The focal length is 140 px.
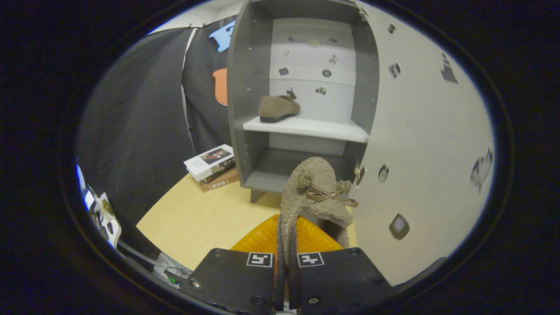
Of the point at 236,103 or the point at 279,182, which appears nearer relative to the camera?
the point at 236,103

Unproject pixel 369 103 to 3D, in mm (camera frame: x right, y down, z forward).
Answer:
(249, -198, 327)

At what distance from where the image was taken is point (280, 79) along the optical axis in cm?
48.3

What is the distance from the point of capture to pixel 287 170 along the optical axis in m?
0.520

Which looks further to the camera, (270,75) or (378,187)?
(270,75)

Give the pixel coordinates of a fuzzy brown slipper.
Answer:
[317, 192]

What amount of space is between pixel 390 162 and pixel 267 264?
276 millimetres

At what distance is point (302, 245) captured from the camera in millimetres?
88

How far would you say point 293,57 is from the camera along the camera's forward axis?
0.416 m

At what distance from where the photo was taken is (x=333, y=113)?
0.517 m

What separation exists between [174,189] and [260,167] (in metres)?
0.472

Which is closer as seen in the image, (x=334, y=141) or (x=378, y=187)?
(x=378, y=187)

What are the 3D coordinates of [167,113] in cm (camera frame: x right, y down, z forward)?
(-79.5, -39.0, 67.9)

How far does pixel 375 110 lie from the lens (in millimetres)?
295

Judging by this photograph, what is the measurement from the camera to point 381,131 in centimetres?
25.5

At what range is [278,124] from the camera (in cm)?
37.5

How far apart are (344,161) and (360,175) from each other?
9.15 inches

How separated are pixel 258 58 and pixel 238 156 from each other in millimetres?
391
